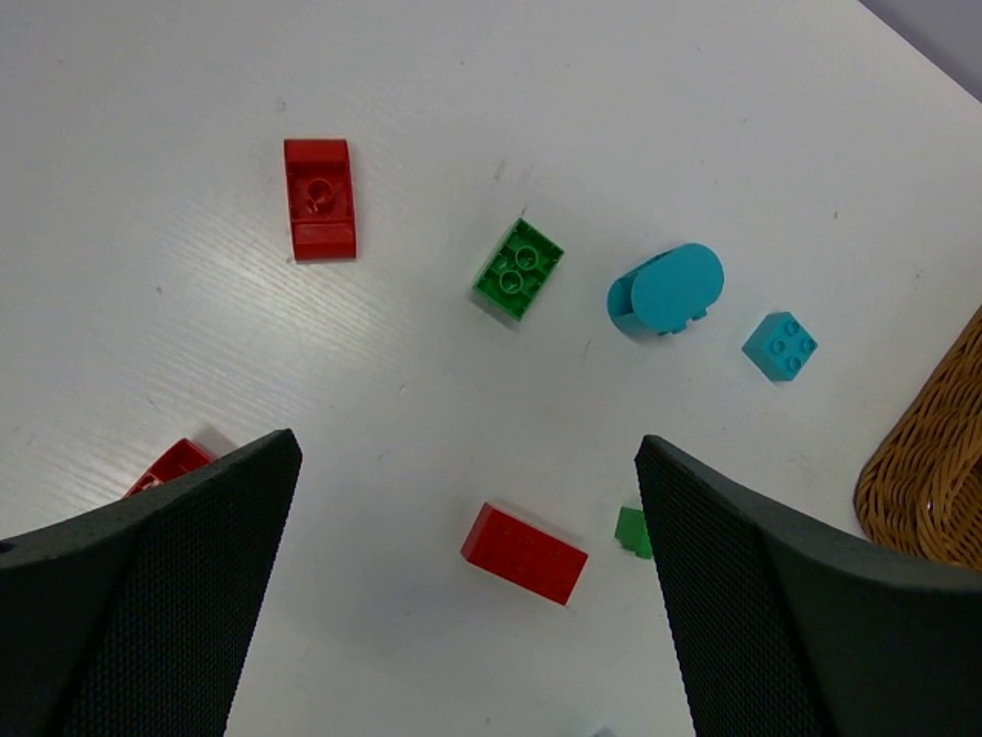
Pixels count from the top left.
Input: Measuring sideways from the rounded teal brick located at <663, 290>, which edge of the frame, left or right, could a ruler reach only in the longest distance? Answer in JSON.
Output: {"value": "left"}
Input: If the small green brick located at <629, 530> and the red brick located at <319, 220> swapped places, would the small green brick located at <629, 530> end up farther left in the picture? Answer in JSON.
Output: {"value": "yes"}
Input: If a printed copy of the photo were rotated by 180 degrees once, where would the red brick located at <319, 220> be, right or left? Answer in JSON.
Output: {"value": "right"}
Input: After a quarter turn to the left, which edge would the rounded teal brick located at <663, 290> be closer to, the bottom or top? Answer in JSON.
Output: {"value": "top"}
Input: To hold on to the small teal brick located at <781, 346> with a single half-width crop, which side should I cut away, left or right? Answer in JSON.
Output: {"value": "left"}
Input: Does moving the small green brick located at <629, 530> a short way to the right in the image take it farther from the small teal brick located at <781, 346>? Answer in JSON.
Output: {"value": "no"}
